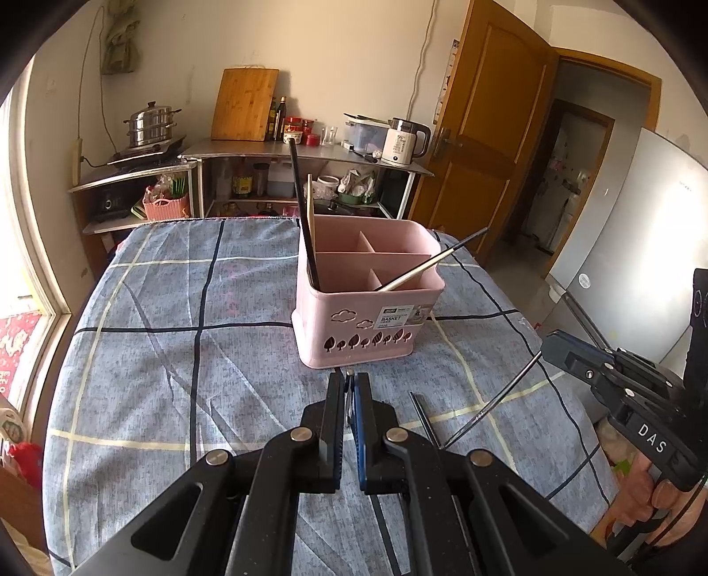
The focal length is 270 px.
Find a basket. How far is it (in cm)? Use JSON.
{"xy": [343, 324], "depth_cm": 27.1}
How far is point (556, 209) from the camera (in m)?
2.78
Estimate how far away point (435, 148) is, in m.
1.21
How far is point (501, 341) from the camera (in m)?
0.39
